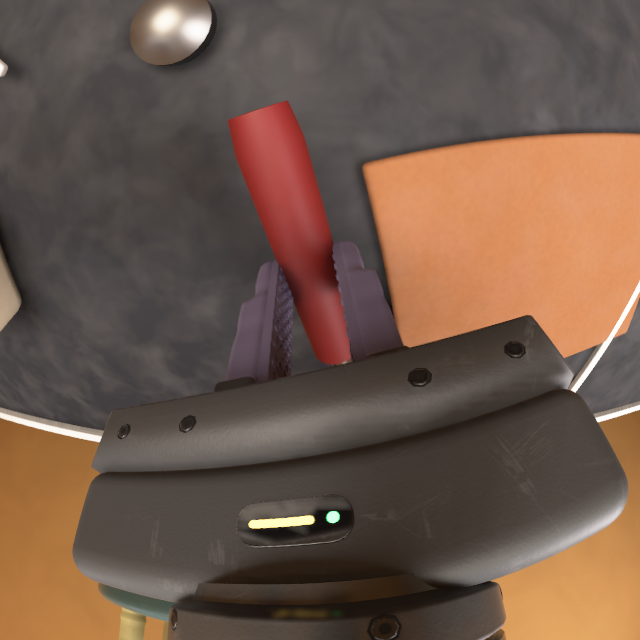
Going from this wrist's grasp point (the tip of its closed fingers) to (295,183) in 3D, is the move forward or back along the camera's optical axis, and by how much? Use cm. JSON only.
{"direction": "back", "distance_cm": 3.8}

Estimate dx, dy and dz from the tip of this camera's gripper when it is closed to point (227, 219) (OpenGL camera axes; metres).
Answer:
(-0.055, 0.040, -0.044)

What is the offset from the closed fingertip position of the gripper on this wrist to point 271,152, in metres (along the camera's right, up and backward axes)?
(-0.013, 0.035, 0.048)

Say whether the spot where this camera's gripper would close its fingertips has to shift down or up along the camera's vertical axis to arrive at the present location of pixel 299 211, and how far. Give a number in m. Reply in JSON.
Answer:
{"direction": "up", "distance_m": 0.018}

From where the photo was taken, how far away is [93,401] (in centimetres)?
31.0

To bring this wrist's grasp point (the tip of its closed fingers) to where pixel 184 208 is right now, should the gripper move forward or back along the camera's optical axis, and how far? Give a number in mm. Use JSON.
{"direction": "forward", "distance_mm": 37}

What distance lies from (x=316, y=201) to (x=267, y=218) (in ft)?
0.067

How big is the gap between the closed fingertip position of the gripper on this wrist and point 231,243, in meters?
0.082

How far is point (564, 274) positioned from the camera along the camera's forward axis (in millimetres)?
219

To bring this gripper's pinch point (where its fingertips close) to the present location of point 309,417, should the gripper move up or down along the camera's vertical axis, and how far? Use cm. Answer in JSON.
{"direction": "down", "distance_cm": 4.2}

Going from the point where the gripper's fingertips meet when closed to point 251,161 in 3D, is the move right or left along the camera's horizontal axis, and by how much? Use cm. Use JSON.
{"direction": "left", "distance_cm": 2.1}

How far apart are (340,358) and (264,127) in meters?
0.119

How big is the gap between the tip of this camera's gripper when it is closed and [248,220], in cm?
7.3

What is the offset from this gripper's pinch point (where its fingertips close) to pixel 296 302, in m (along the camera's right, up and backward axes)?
(-0.007, -0.016, -0.002)

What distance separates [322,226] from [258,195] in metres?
0.029

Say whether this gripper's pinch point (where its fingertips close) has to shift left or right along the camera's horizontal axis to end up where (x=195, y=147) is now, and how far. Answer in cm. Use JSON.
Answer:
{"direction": "left", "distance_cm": 7.0}

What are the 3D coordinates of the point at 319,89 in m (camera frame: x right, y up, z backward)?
(0.000, 0.127, -0.148)

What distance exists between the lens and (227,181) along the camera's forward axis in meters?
0.179

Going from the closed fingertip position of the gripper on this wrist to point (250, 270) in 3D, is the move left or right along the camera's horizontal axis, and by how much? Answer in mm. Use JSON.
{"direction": "left", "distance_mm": 44}

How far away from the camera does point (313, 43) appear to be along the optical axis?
5.13 inches
